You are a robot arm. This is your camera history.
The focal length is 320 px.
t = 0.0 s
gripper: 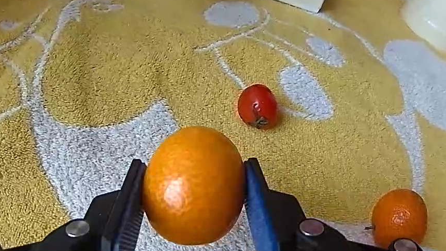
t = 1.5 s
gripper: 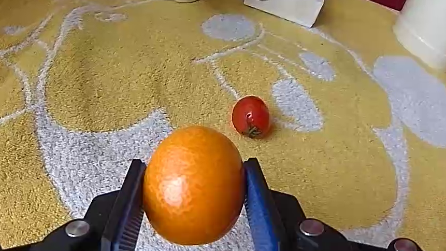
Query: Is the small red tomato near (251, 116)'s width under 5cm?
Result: Yep.
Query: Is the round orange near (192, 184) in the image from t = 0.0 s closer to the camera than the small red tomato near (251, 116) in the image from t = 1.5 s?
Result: Yep.
